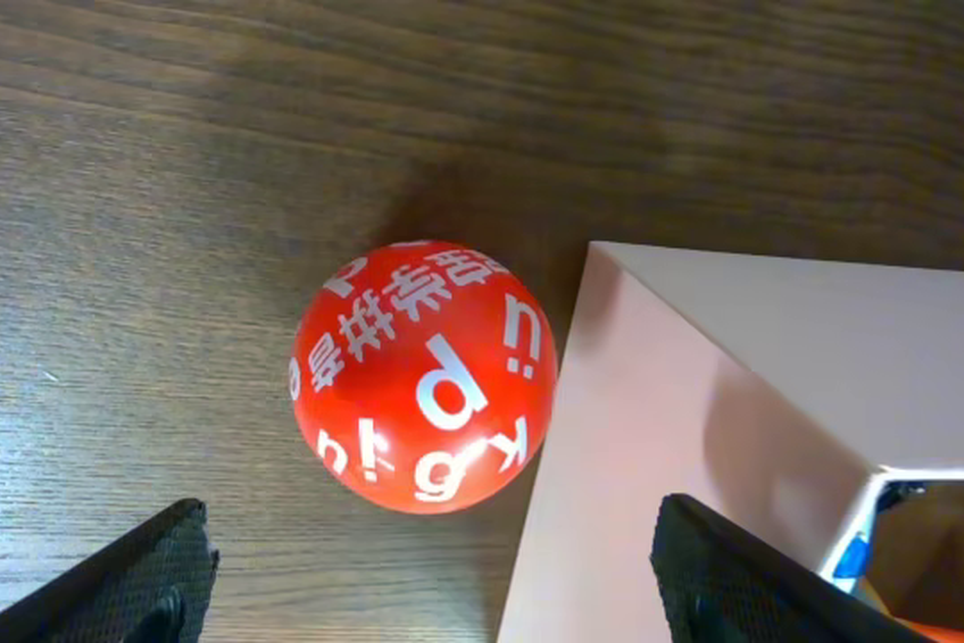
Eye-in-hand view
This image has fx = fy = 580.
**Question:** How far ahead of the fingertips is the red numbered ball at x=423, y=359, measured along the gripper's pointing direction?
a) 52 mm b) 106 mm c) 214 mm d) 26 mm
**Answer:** d

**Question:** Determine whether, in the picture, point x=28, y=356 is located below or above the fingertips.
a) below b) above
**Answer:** b

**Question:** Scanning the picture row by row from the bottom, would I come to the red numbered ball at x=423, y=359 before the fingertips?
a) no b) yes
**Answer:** a

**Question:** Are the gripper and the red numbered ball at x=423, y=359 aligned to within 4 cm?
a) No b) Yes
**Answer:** b

